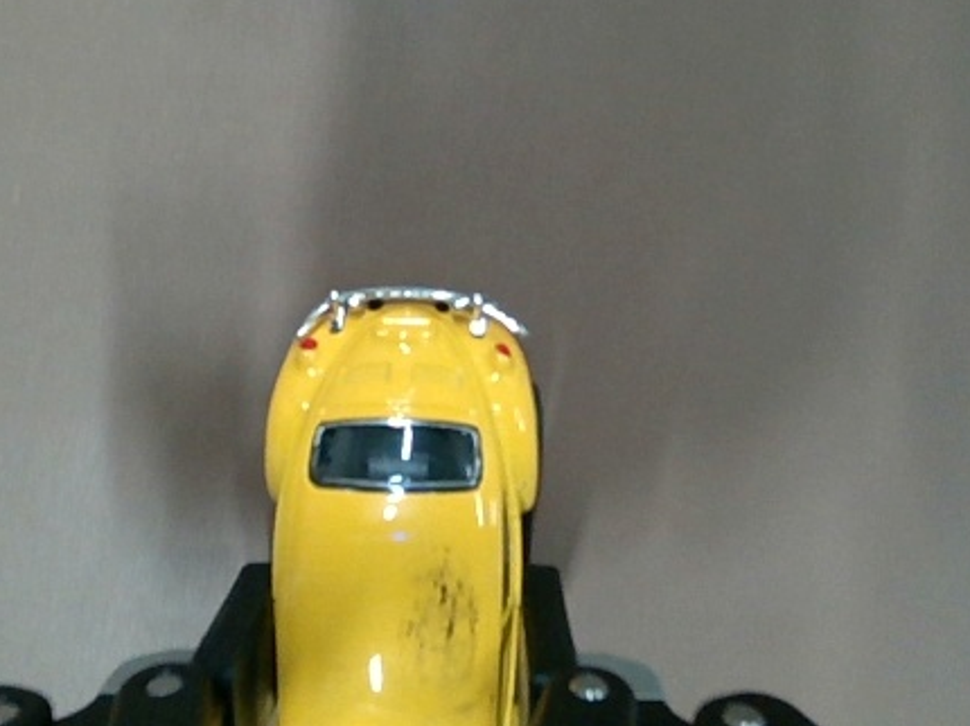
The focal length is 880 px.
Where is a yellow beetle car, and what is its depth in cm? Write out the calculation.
Position in the image: (402, 434)
Edge pixels: (274, 559), (522, 562)
Apparent size = sqrt((522 - 274)**2 + (562 - 559)**2) = 248 px
Actual size ~ 3.7 cm
Depth = focal length * actual size / apparent size = 880 * 3.7 / 248 = 13.1 cm
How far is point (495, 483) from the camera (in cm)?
13.1
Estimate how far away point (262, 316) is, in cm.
15.5
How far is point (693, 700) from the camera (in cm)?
17.1
